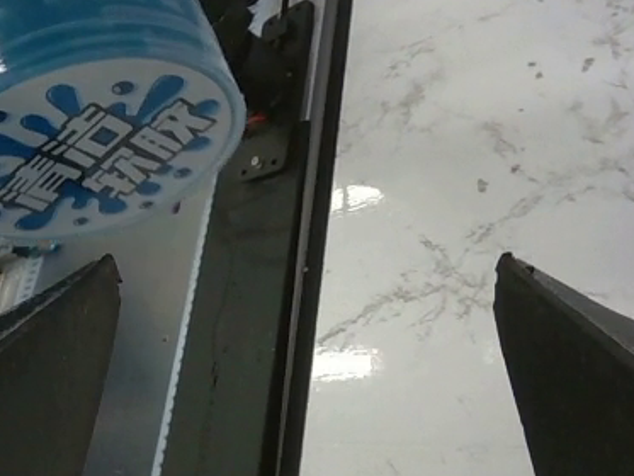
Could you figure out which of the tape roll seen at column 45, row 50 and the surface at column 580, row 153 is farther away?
The surface at column 580, row 153.

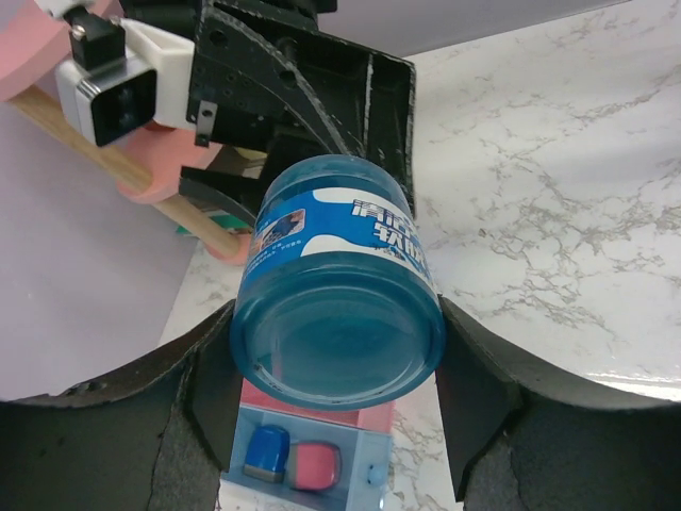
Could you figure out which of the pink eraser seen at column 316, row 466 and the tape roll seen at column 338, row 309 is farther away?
The pink eraser.

